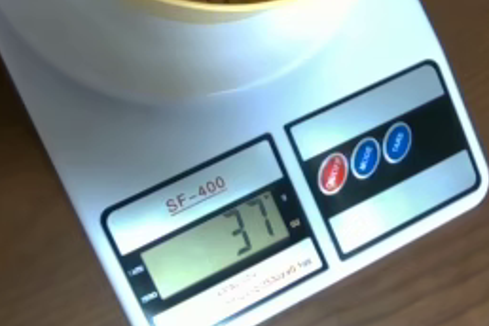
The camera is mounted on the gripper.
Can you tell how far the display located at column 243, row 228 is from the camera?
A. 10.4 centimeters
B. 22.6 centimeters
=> B
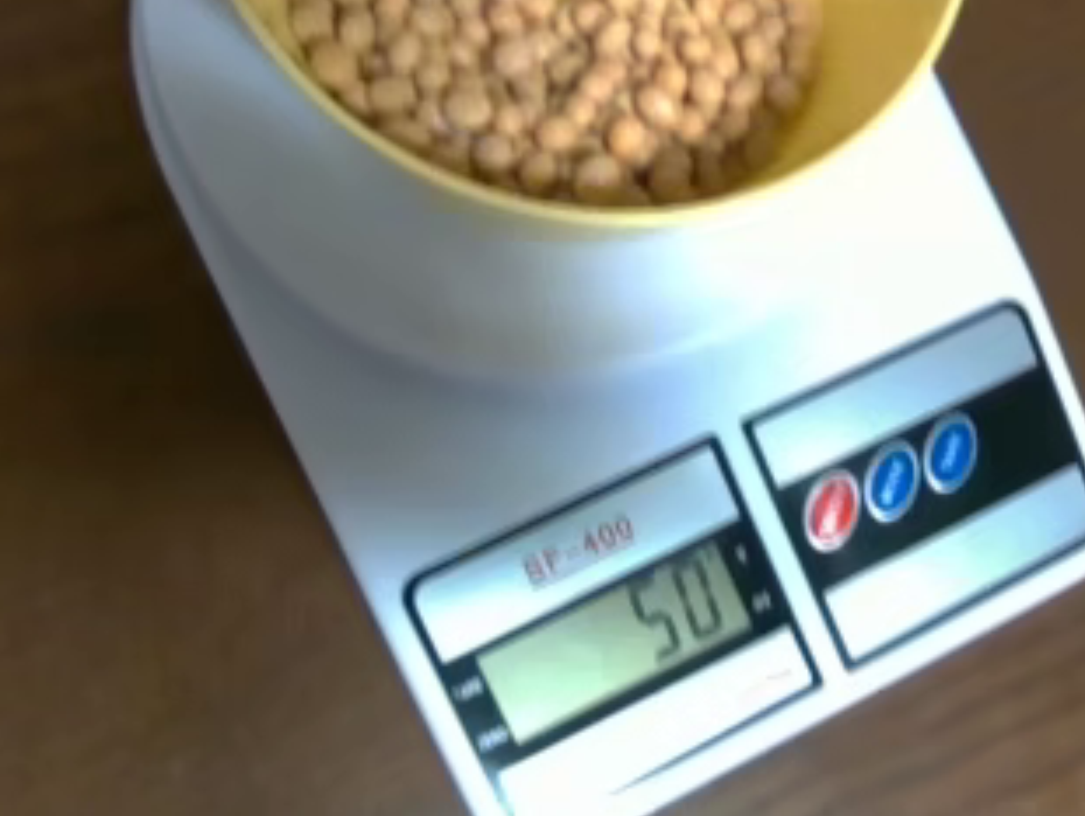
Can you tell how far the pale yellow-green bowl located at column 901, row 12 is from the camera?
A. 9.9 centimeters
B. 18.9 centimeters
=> B
